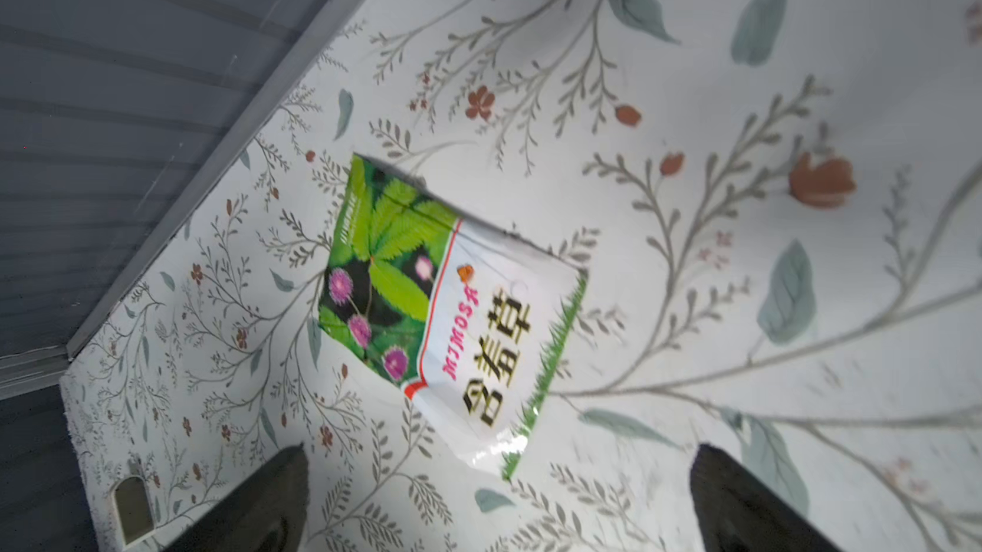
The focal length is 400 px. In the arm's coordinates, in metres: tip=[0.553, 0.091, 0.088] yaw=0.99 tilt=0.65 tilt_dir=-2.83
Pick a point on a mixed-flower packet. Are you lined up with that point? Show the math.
Mixed-flower packet: at (446, 303)
Spot straight below the gripper: (602, 368)
Offset right in the image ≈ -0.078 m
Offset up in the image ≈ 0.016 m
Image right, in the arm's axes = (cos(yaw), sin(yaw)) = (cos(0.99), sin(0.99)) = (0.549, 0.836)
Image up, in the arm's axes = (-sin(yaw), cos(yaw)) = (-0.836, 0.549)
Move = offset right × image right + offset up × image up = -0.078 × (0.549, 0.836) + 0.016 × (-0.836, 0.549) = (-0.056, -0.056) m
Goal = tip + move = (0.553, 0.091) + (-0.056, -0.056) = (0.497, 0.035) m
Length of the move = √((-0.056)² + (-0.056)²) = 0.079 m
Lined up (within 0.02 m)? 0.079 ≥ 0.02, so no
